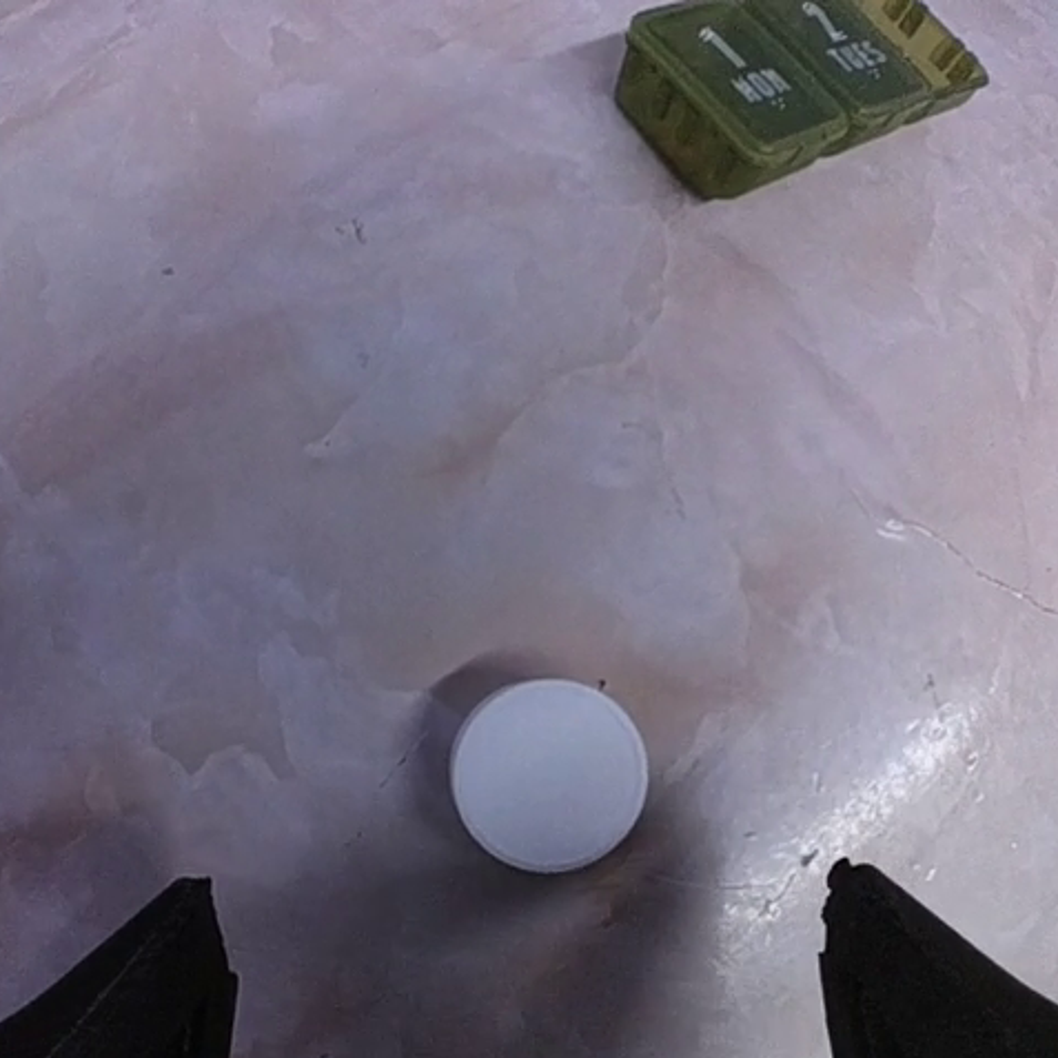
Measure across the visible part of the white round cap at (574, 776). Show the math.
Physical size ≈ 3.0 cm
Edges: (451, 776), (646, 776)
Apparent size = 646 - 451 = 195 px
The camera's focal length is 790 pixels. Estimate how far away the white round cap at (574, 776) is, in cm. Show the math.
Depth = focal length · physical size / apparent size = 790 · 3.0 / 195 = 12.2 cm
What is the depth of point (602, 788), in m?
0.115
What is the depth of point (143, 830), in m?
0.111
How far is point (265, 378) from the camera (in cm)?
12.9
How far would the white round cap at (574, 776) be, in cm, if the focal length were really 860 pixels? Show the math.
Depth = focal length · physical size / apparent size = 860 · 3.0 / 195 = 13.2 cm
